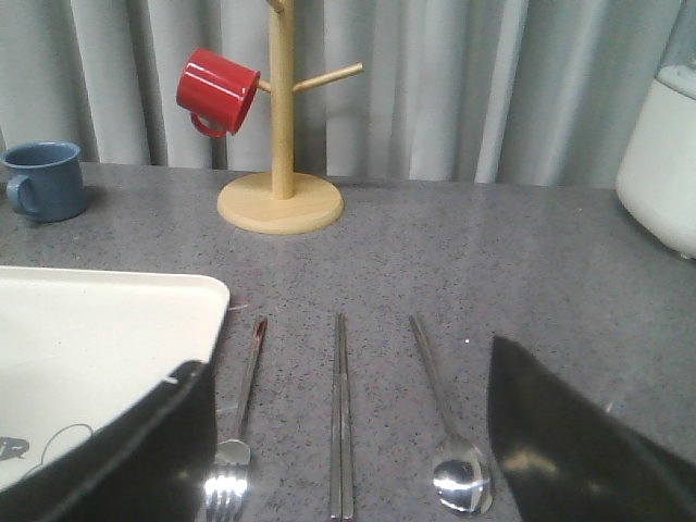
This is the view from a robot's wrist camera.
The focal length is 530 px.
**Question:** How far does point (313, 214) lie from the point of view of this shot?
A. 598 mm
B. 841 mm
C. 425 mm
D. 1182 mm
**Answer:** A

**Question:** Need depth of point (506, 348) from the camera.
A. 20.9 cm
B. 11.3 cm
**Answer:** B

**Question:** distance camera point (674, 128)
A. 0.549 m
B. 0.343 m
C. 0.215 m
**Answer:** A

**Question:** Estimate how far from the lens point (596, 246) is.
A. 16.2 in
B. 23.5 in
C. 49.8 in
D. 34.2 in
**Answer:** B

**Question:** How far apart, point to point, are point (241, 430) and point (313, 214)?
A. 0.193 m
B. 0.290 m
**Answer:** B

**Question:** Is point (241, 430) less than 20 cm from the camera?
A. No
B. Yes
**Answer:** A

